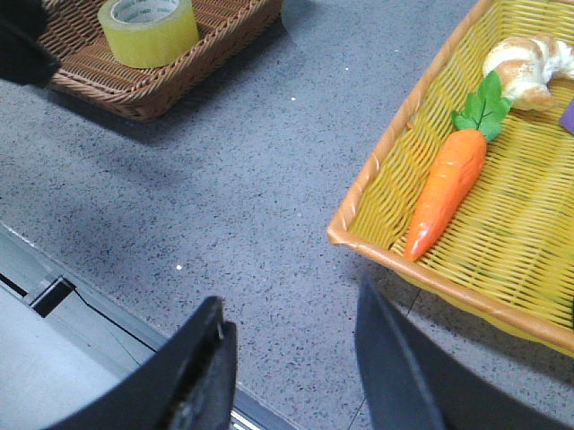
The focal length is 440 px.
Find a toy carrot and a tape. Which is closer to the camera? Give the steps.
Toy carrot: pixel (457, 165), depth: about 37.0 cm
Tape: pixel (148, 33), depth: about 50.4 cm
Compare the depths: 37.0 < 50.4
Closer: toy carrot
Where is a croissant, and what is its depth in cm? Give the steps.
Position in the image: (526, 62)
Edges: (528, 38), (528, 109)
Apparent size = 109 - 38 = 71 px
Actual size: about 7.3 cm
Depth = focal length * actual size / apparent size = 440 * 7.3 / 71 = 45.2 cm
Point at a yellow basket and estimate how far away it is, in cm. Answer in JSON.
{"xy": [500, 263], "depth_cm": 34.5}
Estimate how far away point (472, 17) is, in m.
0.453
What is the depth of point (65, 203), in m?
0.422
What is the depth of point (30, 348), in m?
1.091
